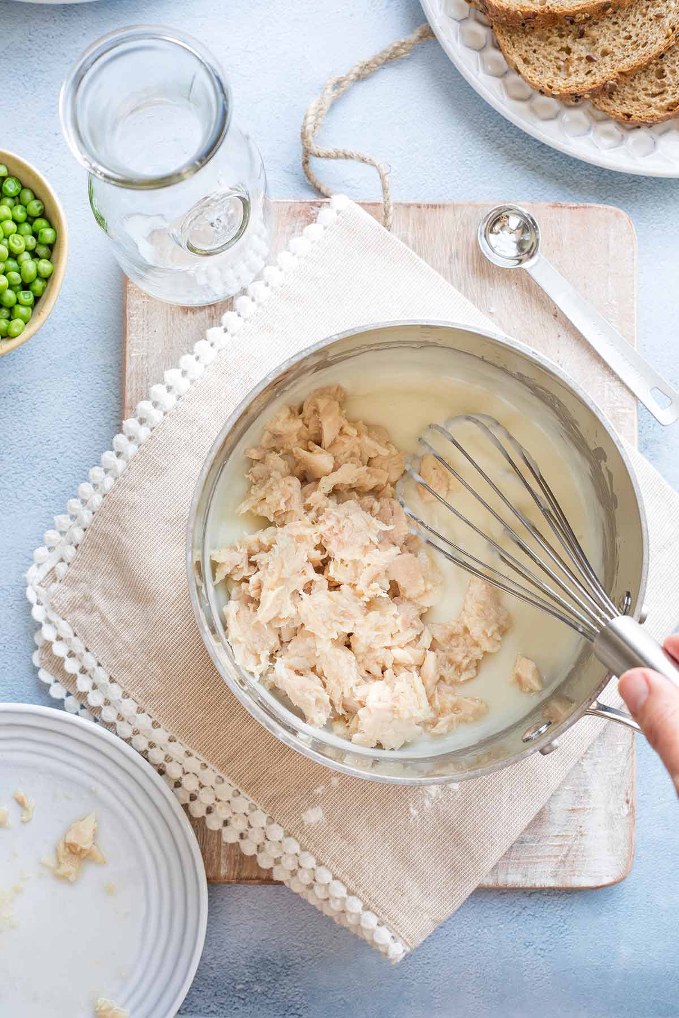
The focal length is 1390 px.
**Question:** What's the camera's distance to the clear glass jar near [168, 164] (mm)? Answer in JSON.
**Answer:** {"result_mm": 615}

**Question:** I wonder if the surface at [561, 27] is further away from the camera than the stainless steel saucepan near [554, 414]. Answer in JSON.
**Answer:** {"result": true}

**Question:** If I'm looking through this camera, how far away is the surface at [100, 358] (mm)? Answer in JSON.
**Answer:** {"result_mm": 670}

**Question:** Tell me the distance between the wooden cutting board near [531, 318] and the clear glass jar near [168, 164]. (in mm) Answer in JSON.
**Answer:** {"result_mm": 180}

**Question:** camera to the wooden cutting board near [531, 318] distance pls
(in mm) Answer in JSON.
**Answer:** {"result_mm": 650}

**Question:** What's the distance from my viewpoint to the surface at [402, 845] (mm)? Answer in JSON.
**Answer:** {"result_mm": 618}

**Question:** How far does the camera sit from the surface at [80, 81] (mm)? Answer in JSON.
**Answer:** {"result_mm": 575}

